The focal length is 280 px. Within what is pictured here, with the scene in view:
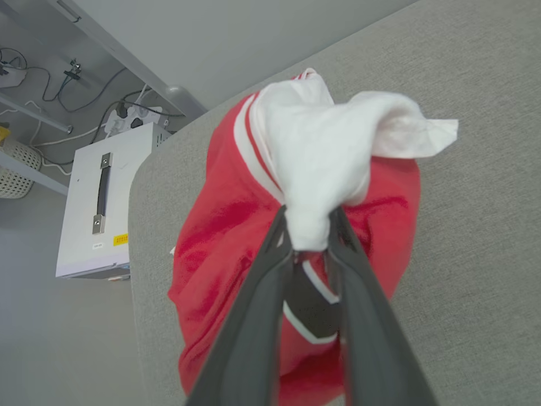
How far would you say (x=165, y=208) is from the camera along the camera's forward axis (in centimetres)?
34.2

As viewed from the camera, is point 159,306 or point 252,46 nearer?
point 159,306

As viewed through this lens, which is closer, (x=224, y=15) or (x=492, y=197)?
(x=492, y=197)

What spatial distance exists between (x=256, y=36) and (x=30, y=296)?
1047mm

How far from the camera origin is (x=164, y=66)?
1.727 feet

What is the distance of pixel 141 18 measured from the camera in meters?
0.436

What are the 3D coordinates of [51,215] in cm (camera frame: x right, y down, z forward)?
(-74.7, 4.1, 99.7)

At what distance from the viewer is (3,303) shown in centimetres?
97.1

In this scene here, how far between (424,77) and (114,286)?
0.893 metres

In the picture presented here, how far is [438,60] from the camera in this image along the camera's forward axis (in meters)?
0.248

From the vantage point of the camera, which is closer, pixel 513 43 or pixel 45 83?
pixel 513 43

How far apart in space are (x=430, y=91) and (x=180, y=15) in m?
0.407

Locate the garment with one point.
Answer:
(232, 226)

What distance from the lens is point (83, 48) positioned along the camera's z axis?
1.280 metres

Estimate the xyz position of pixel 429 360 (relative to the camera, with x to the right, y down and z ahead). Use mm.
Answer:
(116, 116, 191)

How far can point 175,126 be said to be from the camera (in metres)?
0.877

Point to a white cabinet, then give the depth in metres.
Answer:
[102,208], 0.656 metres

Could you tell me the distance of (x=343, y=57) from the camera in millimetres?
302

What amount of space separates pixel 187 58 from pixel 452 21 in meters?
0.438
